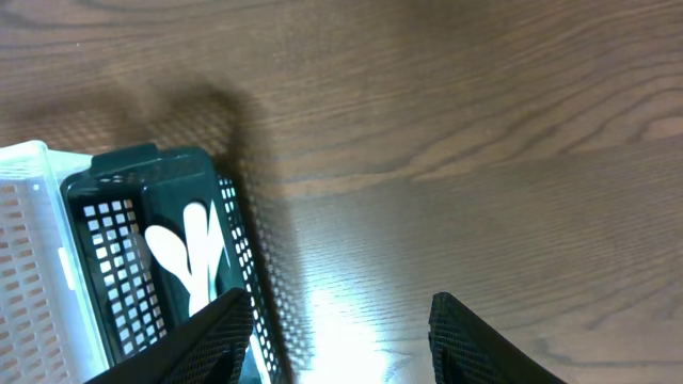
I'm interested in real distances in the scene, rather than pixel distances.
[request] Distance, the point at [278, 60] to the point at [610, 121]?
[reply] That's roughly 32.7cm.
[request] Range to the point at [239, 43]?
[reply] Roughly 34.3cm.
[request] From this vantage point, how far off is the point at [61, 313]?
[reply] 36.4cm from the camera.
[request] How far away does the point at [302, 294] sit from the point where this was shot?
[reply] It's 35.9cm away.
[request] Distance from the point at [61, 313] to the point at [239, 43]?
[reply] Looks like 34.0cm.
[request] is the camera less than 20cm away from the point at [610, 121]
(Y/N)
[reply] N.
